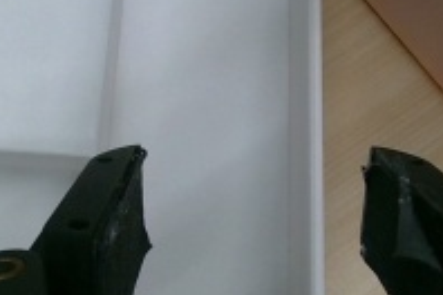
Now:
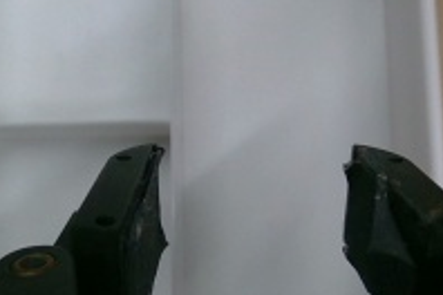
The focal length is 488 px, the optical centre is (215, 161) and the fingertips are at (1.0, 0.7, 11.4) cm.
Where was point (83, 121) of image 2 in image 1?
[19, 151]
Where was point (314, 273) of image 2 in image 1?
out of view
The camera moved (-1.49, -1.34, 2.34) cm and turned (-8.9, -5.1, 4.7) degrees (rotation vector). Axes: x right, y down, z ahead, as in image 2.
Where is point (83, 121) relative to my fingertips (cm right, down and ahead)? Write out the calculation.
In image 1: (19, 151)
Lens distortion: small
With the camera's turn undone = (19, 151) rotated by (8.9, 5.1, -4.7) degrees = (63, 90)
Disparity in y = 90 - 121 = -31 px
Pixels from centre = 90 - 161 = -71 px
Depth = (focal length · move down - pixels from centre · move ahead) / disparity = (488 · (-1.34) - (-71) · 2.34) / (-31) = (-653.92 - (-166.14)) / (-31) = -487.78 / (-31) = 15.7 cm
Right of the camera = (x - centre x) · depth / focal length = (83 - 215) · 15.7 / 488 = -4.2 cm
Down from the camera = (y - centre y) · depth / focal length = (121 - 161) · 15.7 / 488 = -1.3 cm
From the fingertips = (right, down, depth) - fingertips = (-4.2, -1.3, 15.7) - (1.0, 0.7, 11.4) = (-5.2, -2.0, 4.3) cm
Between the fingers? no
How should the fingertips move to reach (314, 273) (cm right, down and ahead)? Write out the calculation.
In image 1: out of view, so can't triangulate
Depth by eye ≈ 16.7 cm
Right of the camera = (x - centre x) · depth / focal length = (314 - 215) · 16.7 / 488 = 3.4 cm
Down from the camera = (y - centre y) · depth / focal length = (273 - 161) · 16.7 / 488 = 3.8 cm
From the fingertips = (right, down, depth) - fingertips = (3.4, 3.8, 16.7) - (1.0, 0.7, 11.4) = (2.4, 3.1, 5.3) cm
Between the fingers? no
